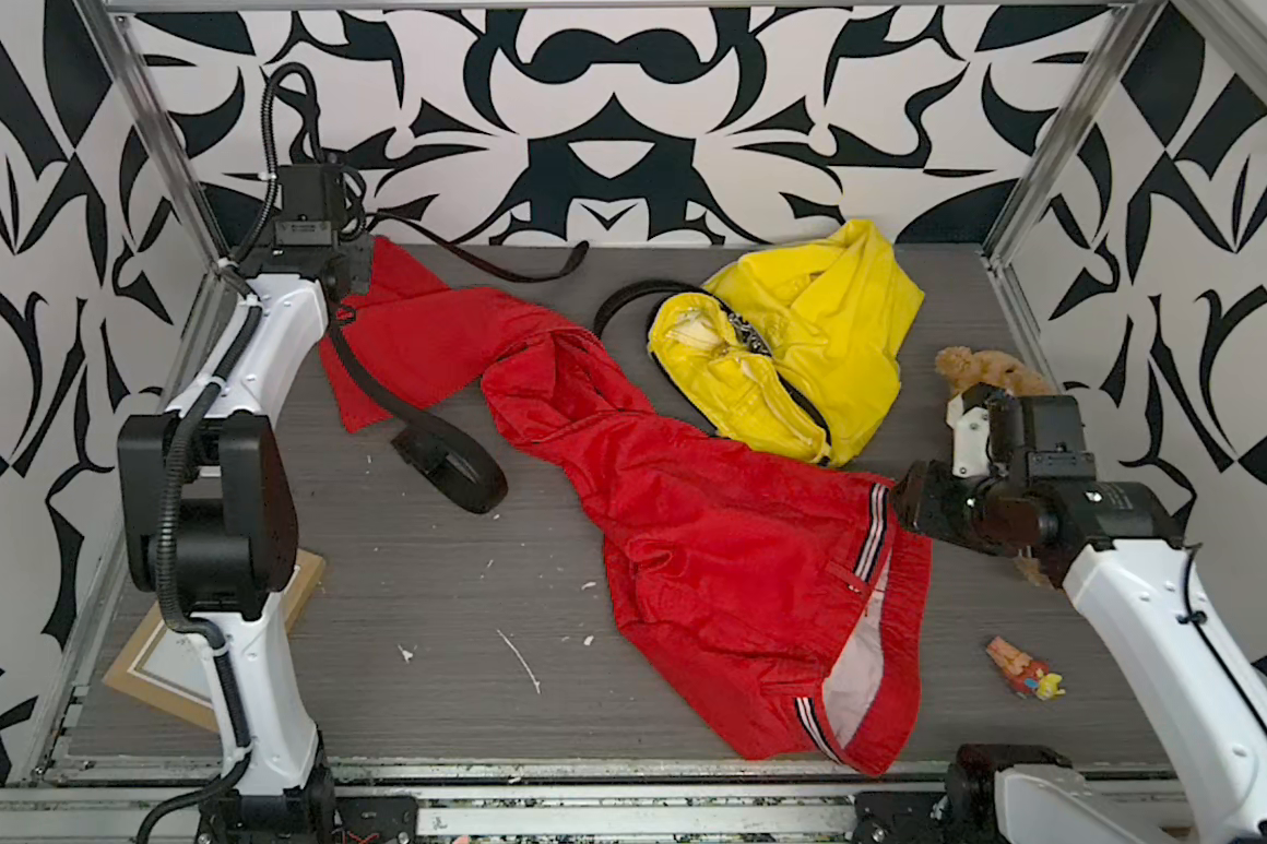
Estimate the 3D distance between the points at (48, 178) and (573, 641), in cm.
74.6
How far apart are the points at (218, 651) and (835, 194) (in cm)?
98.8
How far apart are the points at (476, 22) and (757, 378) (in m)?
0.553
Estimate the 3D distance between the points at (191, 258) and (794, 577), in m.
0.956
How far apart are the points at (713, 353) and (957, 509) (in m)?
0.422
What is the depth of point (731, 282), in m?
1.096
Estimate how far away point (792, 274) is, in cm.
108.7
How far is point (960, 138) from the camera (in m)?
1.122
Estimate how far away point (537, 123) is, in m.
1.101
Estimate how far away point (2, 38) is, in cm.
80.6
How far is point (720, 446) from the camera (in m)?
0.996
